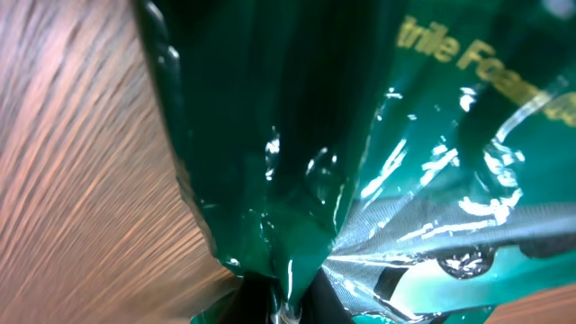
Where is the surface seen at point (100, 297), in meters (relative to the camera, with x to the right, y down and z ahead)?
(-0.076, 0.056, 0.118)

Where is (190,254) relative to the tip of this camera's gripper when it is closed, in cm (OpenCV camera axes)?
(-3.2, -0.4, 0.2)

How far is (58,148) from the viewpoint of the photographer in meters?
0.063

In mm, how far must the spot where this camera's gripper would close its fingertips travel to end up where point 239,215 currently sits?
26

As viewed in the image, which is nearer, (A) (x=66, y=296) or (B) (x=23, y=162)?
(B) (x=23, y=162)

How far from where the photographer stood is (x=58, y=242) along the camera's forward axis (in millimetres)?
89

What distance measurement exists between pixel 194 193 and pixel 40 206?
1.61 inches

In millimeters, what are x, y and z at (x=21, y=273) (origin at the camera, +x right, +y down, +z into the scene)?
(-92, 39, 101)

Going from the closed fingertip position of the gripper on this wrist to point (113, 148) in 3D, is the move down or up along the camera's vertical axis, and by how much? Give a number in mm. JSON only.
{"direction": "up", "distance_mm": 38}

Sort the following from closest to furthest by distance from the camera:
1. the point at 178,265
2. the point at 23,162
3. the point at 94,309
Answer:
the point at 23,162 < the point at 178,265 < the point at 94,309

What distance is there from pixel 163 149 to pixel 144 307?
0.321ft

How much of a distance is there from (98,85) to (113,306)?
0.368ft

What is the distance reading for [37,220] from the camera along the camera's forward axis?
0.265 feet

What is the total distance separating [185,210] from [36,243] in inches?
1.97

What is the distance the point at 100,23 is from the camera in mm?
46

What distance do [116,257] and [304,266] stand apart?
0.065 meters

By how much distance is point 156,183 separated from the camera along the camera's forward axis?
0.238 ft

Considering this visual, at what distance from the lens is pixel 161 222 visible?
8.4 centimetres

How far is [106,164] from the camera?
0.220ft

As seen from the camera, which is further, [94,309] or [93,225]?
[94,309]

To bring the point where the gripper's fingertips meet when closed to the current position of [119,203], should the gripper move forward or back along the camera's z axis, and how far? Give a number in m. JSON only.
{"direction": "back", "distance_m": 0.018}

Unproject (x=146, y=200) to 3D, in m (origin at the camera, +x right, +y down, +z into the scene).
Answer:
(-0.037, 0.010, 0.077)

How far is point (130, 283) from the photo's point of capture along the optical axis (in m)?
0.111

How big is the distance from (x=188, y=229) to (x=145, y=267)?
3.0cm

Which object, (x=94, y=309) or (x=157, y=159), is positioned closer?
(x=157, y=159)

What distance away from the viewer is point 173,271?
10.5cm

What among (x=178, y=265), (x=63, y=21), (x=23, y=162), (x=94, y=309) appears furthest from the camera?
(x=94, y=309)
